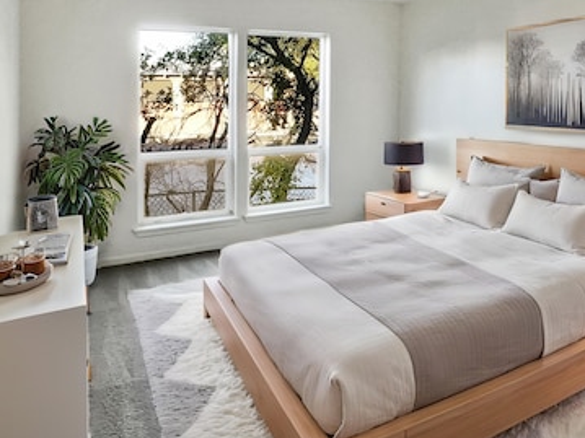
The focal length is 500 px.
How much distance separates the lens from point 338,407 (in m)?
1.83

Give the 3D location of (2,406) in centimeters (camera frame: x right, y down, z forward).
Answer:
(-83, 53, 154)

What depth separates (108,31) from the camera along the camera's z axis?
4.28m

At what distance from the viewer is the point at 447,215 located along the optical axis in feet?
12.8

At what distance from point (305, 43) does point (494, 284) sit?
358 centimetres

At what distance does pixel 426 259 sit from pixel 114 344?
6.42ft

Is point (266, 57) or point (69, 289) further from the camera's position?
point (266, 57)

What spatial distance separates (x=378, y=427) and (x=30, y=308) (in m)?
1.26

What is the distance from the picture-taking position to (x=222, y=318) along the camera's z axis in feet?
9.73

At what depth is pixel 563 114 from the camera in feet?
12.0

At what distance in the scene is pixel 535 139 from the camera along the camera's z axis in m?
3.93

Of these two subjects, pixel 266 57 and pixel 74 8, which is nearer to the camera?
pixel 74 8

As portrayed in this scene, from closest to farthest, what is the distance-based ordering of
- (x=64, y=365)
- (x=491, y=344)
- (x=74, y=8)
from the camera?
(x=64, y=365) → (x=491, y=344) → (x=74, y=8)

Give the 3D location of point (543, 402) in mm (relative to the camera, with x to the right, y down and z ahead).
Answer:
(1152, 836, 2285)

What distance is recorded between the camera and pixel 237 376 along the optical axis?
2.77 m

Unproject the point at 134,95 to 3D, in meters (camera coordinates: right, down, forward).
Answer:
(-1.39, -1.11, 4.47)

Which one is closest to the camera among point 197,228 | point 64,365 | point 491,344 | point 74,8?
point 64,365

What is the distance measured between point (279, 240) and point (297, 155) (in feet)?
7.23

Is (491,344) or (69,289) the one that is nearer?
(69,289)

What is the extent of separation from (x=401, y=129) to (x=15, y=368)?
15.5 ft

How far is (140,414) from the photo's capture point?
2521mm

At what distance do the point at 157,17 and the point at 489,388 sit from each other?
3.94 meters

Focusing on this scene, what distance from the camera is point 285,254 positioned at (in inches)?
120
